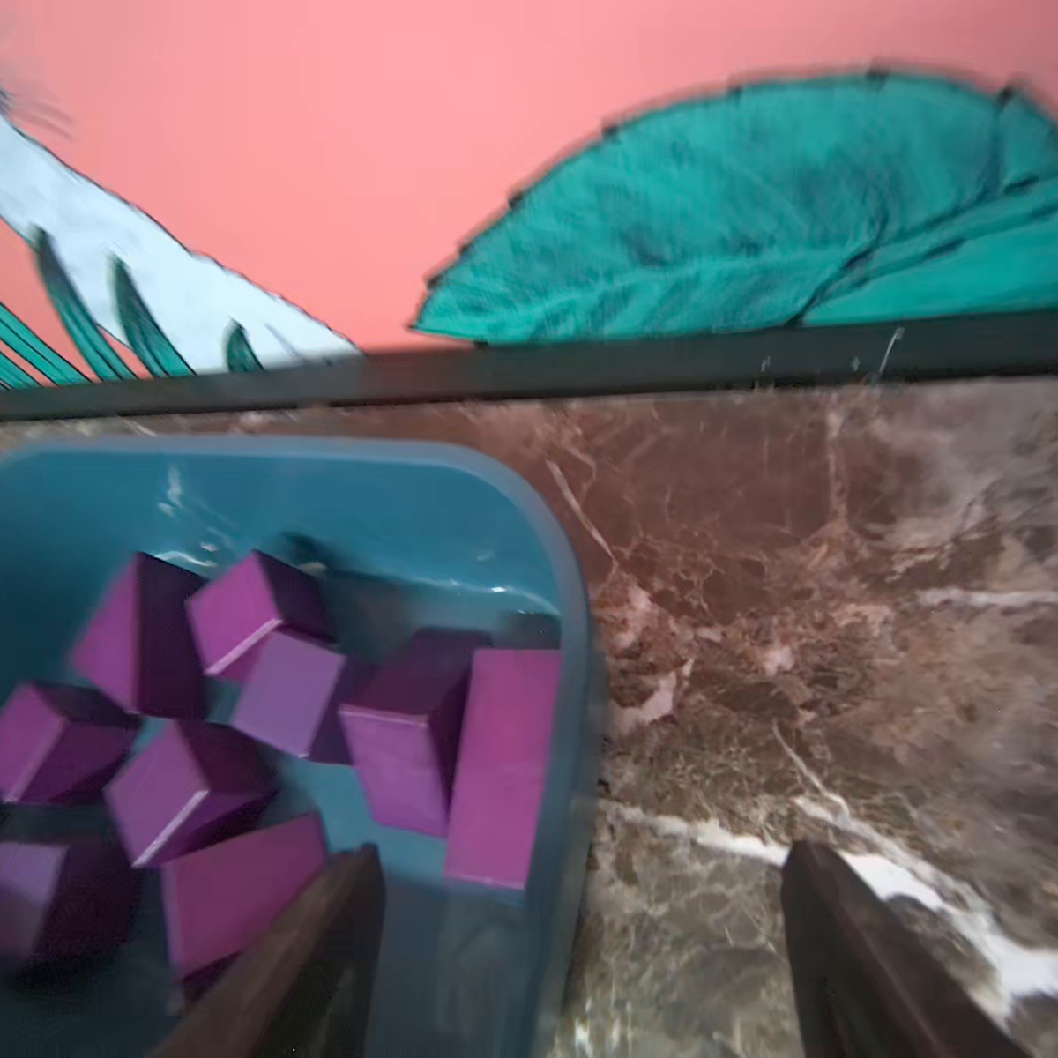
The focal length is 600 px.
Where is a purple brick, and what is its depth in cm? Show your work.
Location: (136, 655)
Endpoints: (127, 709), (187, 570)
Span in the image = √((187 - 127)² + (709 - 570)²) = 151 px
True span ≈ 5.3 cm
Depth = focal length · true span / span in the image = 600 · 5.3 / 151 = 21.1 cm
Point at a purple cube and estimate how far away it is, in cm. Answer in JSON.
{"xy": [195, 787], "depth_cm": 17.7}
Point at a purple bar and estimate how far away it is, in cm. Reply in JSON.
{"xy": [265, 597], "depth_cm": 19.4}
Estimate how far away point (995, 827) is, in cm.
14.3
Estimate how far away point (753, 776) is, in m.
0.162
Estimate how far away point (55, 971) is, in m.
0.189
